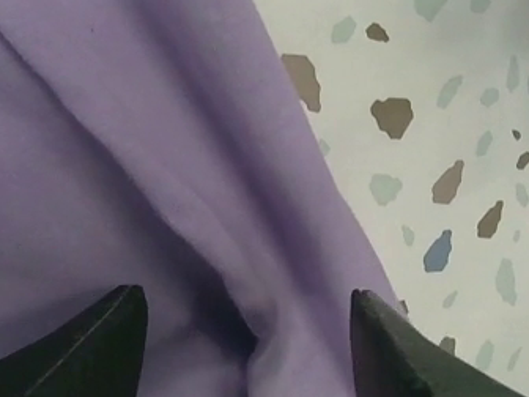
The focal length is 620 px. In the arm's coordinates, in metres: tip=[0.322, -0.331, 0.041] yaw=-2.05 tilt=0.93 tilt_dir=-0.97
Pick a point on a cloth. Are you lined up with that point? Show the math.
Cloth: pixel (35, 109)
Going straight down, the gripper lands at: (197, 282)
Error right in the picture ≈ -0.044 m
Error up in the picture ≈ 0.045 m
Picture right, in the arm's axes = (cos(yaw), sin(yaw)) = (cos(-2.05), sin(-2.05)) = (-0.461, -0.887)
Picture up, in the arm's axes = (-sin(yaw), cos(yaw)) = (0.887, -0.461)
Move = error right * picture right + error up * picture up = -0.044 * (-0.461, -0.887) + 0.045 * (0.887, -0.461) = (0.060, 0.018) m
Target = tip + move = (0.322, -0.331) + (0.060, 0.018) = (0.382, -0.313) m
Distance to move = sqrt(0.060^2 + 0.018^2) = 0.063 m
Lined up (within 0.02 m)? 0.063 >= 0.02, so no
